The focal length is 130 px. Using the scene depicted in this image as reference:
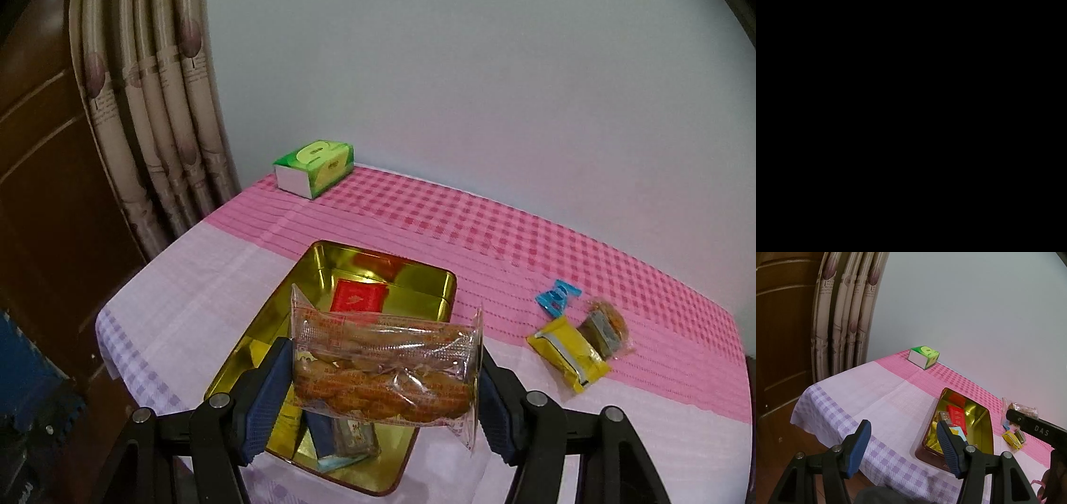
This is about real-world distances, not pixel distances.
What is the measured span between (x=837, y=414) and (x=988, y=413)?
432 millimetres

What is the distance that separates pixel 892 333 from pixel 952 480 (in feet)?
2.639

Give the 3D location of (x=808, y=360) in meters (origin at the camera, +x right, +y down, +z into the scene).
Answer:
(-0.737, -0.137, 0.756)

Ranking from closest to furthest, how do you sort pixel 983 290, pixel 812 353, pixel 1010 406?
pixel 1010 406 → pixel 983 290 → pixel 812 353

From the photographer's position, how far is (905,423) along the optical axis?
0.313m

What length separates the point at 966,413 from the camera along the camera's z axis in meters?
0.416

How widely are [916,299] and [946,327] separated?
229 millimetres

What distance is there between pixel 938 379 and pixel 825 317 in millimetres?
672

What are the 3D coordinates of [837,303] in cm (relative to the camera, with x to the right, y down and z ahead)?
(-40.5, -42.8, 58.5)

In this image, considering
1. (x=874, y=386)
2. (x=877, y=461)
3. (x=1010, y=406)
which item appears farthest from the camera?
(x=874, y=386)

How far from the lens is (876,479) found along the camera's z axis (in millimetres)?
207

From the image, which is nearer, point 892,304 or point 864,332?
point 892,304

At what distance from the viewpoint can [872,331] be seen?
0.888 meters

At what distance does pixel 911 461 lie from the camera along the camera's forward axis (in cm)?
23.2

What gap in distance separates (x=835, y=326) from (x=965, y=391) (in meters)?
0.769

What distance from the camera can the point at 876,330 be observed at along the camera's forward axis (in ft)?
2.847

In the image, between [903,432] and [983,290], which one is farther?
[983,290]

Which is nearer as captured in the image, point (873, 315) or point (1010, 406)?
point (1010, 406)

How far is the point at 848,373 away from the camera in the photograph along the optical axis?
0.404m

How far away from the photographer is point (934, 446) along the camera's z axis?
0.251 meters

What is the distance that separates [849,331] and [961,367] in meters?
0.712

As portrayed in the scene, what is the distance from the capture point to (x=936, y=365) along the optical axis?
2.185 feet

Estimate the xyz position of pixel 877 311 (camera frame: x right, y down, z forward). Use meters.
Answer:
(-0.217, -0.453, 0.806)
